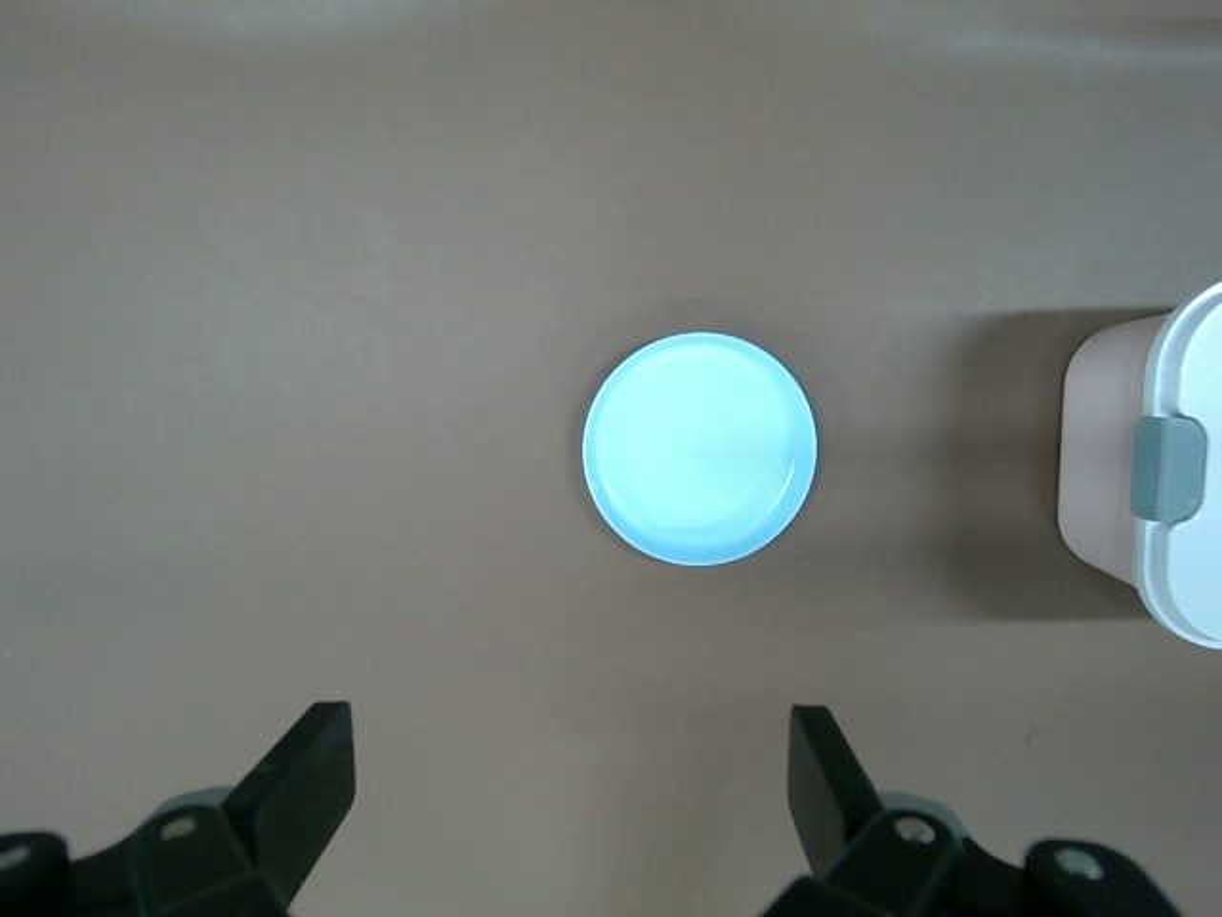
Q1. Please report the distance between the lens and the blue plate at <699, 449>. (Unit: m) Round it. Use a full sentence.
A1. Along the camera's viewing axis, the blue plate at <699, 449> is 0.60m out.

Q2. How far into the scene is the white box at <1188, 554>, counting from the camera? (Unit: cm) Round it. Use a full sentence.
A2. The white box at <1188, 554> has a depth from the camera of 46cm.

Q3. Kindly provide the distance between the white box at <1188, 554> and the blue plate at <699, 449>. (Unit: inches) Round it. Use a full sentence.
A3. Taking depth into account, the white box at <1188, 554> and the blue plate at <699, 449> are 13in apart.

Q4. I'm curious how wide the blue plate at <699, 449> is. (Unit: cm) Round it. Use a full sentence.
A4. For the blue plate at <699, 449>, the width is 19cm.

